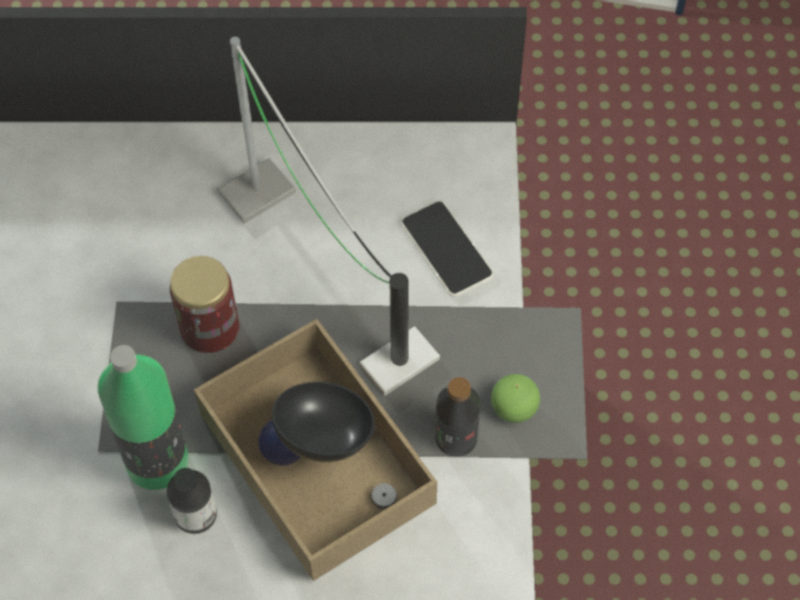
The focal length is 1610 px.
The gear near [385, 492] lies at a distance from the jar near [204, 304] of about 0.36 m.
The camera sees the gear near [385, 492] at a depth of 2.19 m.
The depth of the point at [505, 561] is 2.16 m.
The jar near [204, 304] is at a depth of 2.20 m.
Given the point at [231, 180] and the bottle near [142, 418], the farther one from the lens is the point at [231, 180].
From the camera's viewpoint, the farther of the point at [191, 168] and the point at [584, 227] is the point at [584, 227].
